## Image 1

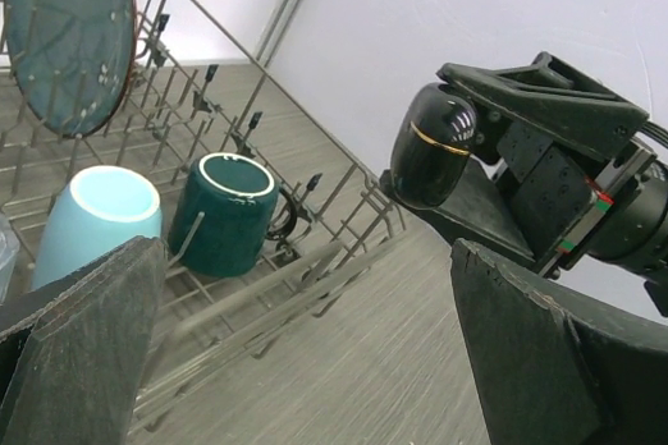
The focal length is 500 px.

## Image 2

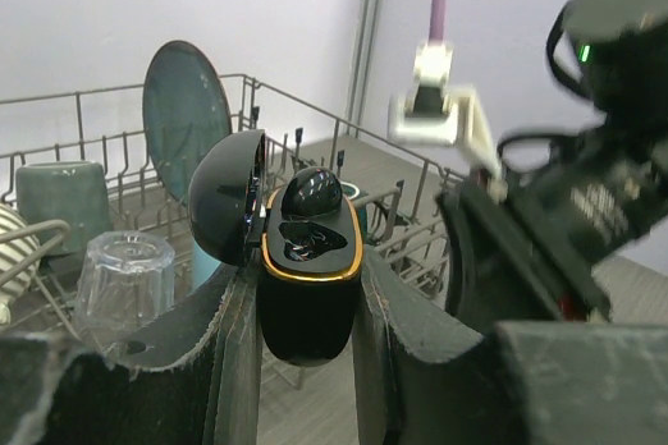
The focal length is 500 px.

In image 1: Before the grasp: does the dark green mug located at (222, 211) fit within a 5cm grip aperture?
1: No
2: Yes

1

